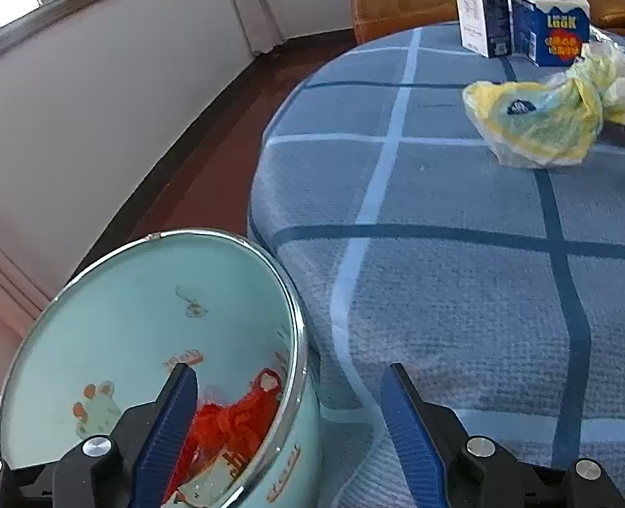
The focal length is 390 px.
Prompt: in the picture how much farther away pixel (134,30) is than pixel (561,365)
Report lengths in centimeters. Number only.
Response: 124

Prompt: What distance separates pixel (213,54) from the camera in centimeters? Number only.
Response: 194

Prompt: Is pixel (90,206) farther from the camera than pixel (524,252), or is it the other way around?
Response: pixel (90,206)

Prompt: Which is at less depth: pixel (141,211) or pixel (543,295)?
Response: pixel (543,295)

